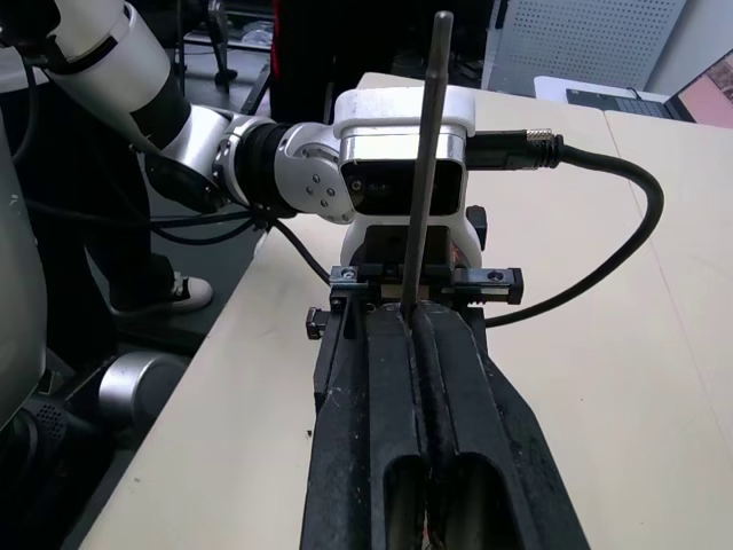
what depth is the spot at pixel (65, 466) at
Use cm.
About 34.7 cm.
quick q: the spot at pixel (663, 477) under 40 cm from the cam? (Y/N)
Y.
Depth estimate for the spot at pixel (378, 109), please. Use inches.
About 5.7 in.
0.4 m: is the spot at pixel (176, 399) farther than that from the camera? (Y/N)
N.
